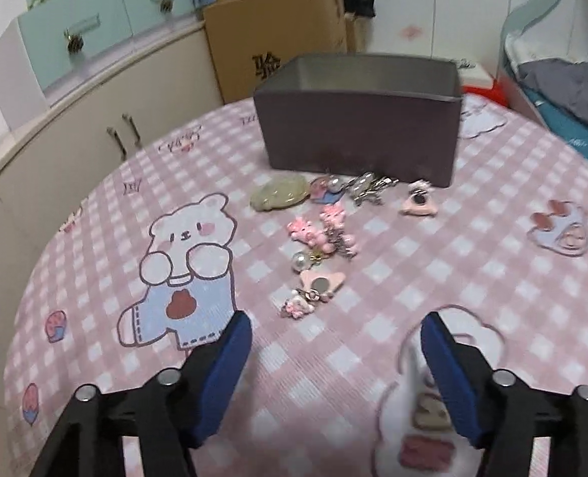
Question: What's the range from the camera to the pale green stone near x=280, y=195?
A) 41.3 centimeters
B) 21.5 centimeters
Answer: B

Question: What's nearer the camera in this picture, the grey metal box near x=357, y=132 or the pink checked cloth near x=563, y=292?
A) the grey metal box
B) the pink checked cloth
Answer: B

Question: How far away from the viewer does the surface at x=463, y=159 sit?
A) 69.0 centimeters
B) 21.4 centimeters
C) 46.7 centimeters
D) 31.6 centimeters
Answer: B

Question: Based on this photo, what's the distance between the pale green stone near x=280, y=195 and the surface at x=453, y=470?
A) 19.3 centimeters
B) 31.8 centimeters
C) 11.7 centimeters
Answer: A

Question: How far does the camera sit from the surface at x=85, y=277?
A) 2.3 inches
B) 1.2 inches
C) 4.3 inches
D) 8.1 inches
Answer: D

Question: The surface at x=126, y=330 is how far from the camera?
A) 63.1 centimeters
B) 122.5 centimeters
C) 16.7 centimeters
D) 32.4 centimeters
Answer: C

